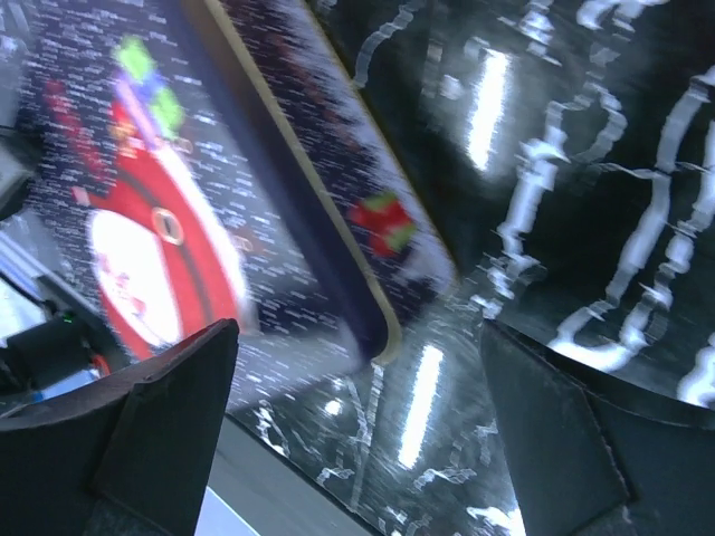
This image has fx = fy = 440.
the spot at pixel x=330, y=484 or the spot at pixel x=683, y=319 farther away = The spot at pixel x=330, y=484.
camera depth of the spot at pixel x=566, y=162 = 131mm.
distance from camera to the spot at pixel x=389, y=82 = 156mm.
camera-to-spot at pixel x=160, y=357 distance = 108mm.
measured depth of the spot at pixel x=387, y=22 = 149mm.
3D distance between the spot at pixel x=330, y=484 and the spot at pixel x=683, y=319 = 233mm.
